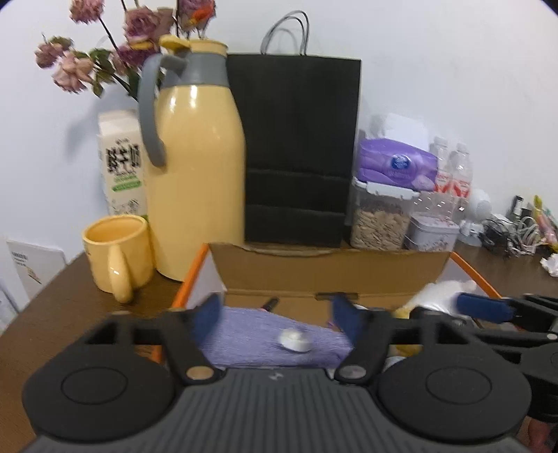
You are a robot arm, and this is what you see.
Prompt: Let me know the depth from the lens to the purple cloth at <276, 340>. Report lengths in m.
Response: 0.194

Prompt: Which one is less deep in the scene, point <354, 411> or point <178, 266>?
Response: point <354, 411>

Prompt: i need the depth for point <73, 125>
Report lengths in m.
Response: 0.486

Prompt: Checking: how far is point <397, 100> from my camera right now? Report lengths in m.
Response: 0.448

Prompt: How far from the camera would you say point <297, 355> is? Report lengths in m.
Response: 0.172

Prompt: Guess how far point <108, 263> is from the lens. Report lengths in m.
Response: 0.246

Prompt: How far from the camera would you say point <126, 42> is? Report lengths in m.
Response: 0.245

